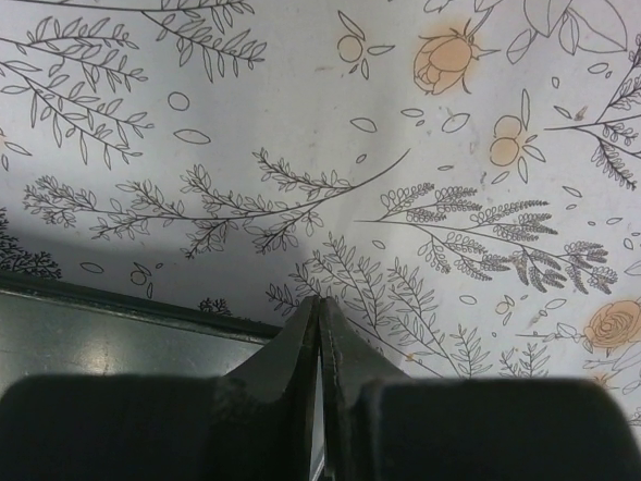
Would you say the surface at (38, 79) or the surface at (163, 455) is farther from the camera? the surface at (38, 79)
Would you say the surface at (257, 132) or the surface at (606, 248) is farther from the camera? the surface at (606, 248)
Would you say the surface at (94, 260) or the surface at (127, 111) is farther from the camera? the surface at (94, 260)
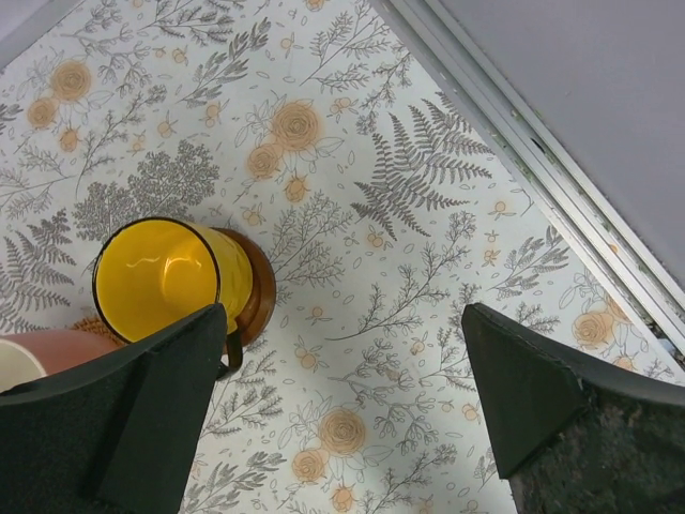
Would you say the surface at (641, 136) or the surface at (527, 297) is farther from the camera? the surface at (527, 297)
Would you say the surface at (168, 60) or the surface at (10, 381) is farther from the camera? the surface at (168, 60)
